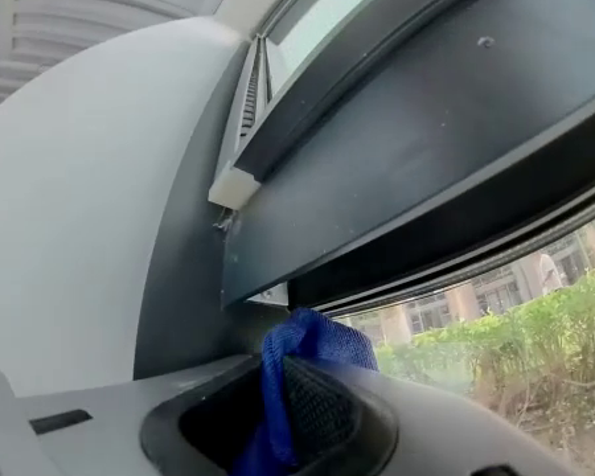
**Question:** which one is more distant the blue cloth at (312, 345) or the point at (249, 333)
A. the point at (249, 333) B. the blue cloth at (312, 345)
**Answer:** A

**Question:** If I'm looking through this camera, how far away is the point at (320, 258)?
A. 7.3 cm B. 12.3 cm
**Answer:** A

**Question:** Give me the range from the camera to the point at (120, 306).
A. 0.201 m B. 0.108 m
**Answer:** B

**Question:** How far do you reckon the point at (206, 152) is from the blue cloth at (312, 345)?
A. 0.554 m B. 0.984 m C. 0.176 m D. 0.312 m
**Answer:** C

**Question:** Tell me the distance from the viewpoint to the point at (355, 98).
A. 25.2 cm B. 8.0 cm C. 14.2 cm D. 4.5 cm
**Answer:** B

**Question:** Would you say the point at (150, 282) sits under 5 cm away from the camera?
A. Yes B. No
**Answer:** B

